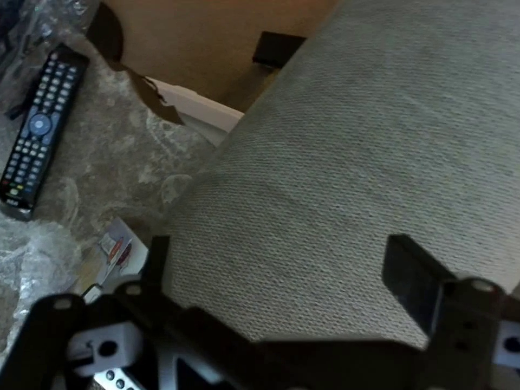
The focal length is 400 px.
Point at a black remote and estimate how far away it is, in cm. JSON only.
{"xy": [66, 64], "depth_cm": 47.8}
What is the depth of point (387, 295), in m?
0.270
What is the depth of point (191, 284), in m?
0.297
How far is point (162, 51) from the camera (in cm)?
114.1
